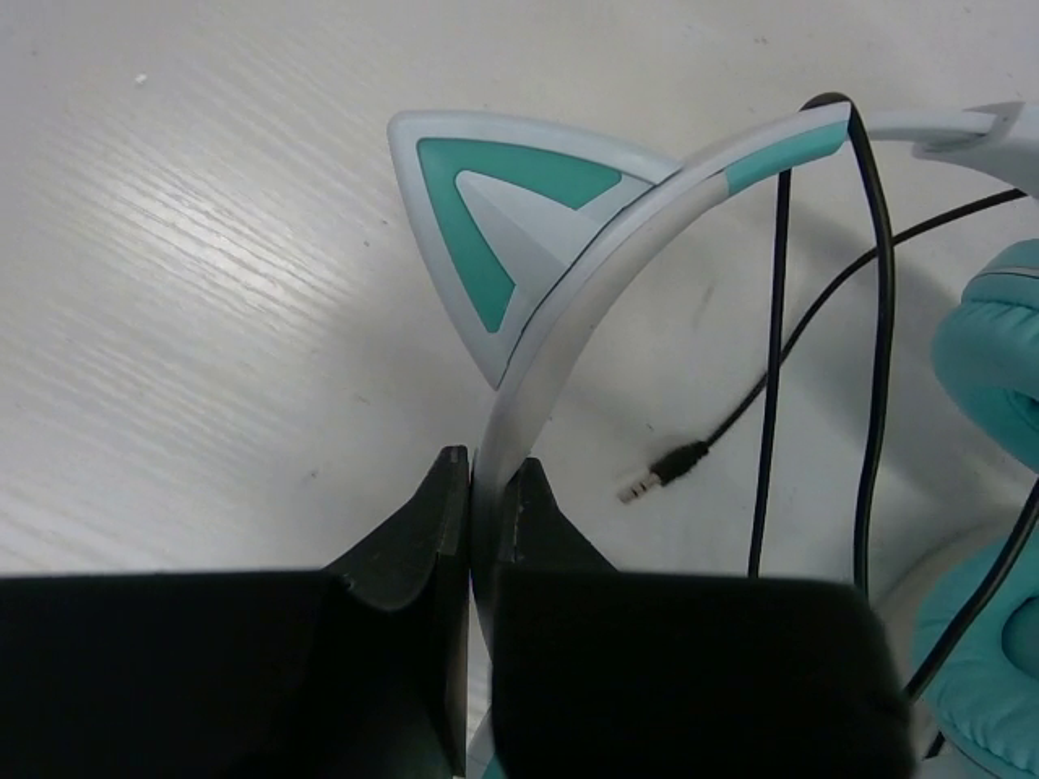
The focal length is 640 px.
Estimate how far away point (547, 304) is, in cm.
11.5
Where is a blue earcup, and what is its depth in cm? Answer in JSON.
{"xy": [986, 341], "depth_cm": 13.8}
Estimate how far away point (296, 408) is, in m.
0.183
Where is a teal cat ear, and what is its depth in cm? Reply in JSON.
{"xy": [510, 195], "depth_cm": 11.3}
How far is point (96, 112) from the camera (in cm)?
16.5
